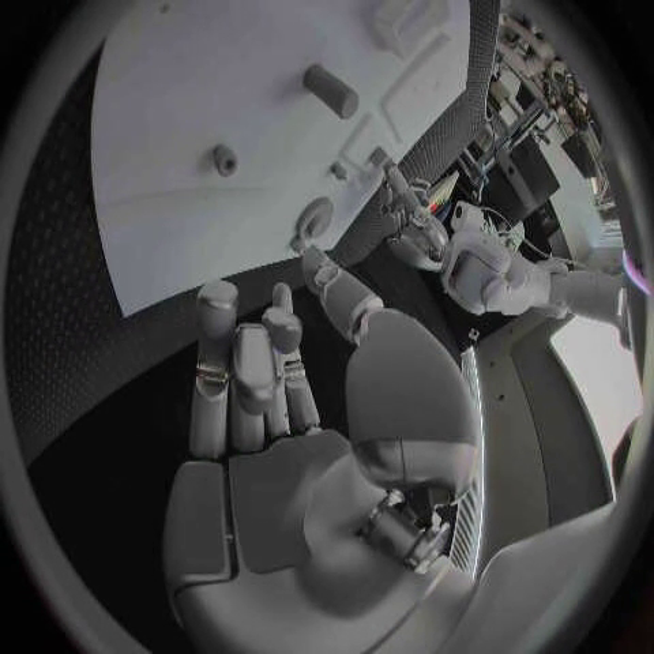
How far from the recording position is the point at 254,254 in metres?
0.22

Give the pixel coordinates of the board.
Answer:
[206,82]

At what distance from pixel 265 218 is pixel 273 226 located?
0.90 inches

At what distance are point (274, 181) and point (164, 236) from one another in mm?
102

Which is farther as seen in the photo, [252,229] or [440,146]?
[440,146]

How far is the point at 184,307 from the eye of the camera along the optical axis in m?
0.20

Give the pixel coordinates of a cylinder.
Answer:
[331,91]

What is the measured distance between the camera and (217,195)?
0.387 ft

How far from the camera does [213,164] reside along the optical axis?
0.09m

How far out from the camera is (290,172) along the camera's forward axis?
150 millimetres

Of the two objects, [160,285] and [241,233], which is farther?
[241,233]

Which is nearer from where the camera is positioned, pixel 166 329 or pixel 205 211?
pixel 205 211

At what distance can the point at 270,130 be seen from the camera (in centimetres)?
9.8

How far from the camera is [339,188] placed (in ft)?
0.75

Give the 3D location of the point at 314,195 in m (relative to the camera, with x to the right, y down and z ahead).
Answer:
(-0.010, -0.130, 0.207)

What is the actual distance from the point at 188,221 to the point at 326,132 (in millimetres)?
133

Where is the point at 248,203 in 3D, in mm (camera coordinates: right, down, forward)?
(-69, -92, 150)

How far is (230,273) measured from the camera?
0.22m

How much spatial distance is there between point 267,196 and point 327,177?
8.0cm
